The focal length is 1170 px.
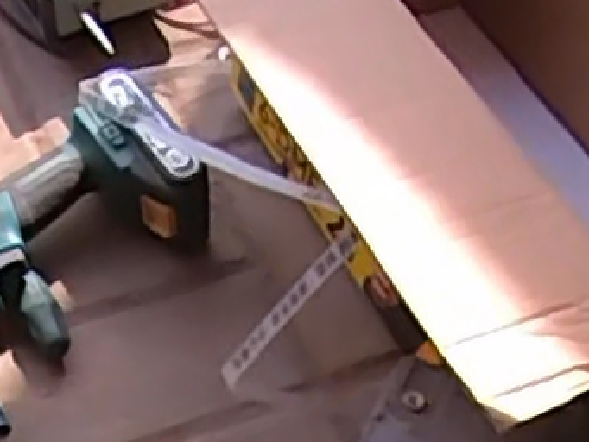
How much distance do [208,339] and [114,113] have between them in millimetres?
152

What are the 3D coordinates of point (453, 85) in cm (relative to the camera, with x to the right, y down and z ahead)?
(7.3, -6.3, 55.1)

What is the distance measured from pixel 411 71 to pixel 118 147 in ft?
0.764

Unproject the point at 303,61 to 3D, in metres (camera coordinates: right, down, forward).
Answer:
(0.004, -0.074, 0.548)

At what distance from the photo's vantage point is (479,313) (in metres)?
0.473

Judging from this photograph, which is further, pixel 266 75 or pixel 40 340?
pixel 40 340

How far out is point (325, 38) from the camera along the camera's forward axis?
561 millimetres

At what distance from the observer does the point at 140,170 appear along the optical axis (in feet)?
2.337

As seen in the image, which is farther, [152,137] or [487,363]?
[152,137]

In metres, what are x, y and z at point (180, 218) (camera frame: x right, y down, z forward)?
(-0.071, -0.002, 0.726)

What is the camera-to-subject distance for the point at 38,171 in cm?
71.5

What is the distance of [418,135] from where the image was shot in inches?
20.68

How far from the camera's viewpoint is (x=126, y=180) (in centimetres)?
71.4

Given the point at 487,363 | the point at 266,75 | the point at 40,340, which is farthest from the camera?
the point at 40,340

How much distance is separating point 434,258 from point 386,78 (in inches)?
3.93

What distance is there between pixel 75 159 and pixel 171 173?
2.62 inches

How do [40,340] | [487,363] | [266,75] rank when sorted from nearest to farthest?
1. [487,363]
2. [266,75]
3. [40,340]

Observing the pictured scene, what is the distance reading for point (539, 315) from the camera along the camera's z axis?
0.473 meters

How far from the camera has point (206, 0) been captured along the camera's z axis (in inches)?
22.33

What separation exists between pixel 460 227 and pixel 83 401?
0.280m

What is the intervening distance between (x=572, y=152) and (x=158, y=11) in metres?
0.318

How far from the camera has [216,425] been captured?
0.672m
